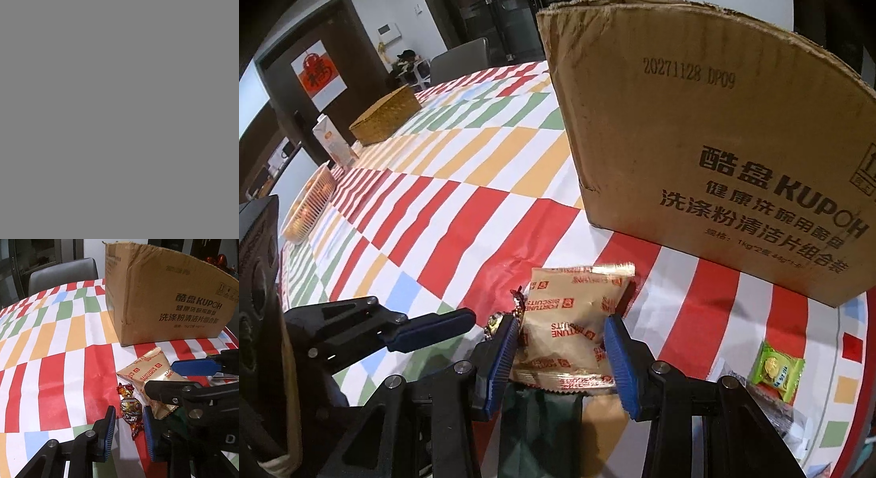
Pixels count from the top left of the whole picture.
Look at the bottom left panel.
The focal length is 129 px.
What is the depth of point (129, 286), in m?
0.11
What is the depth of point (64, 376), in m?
0.16
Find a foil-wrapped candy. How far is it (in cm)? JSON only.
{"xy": [132, 411], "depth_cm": 12.2}
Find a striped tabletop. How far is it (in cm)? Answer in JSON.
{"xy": [51, 368], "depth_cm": 16.4}
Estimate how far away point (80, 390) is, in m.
0.15
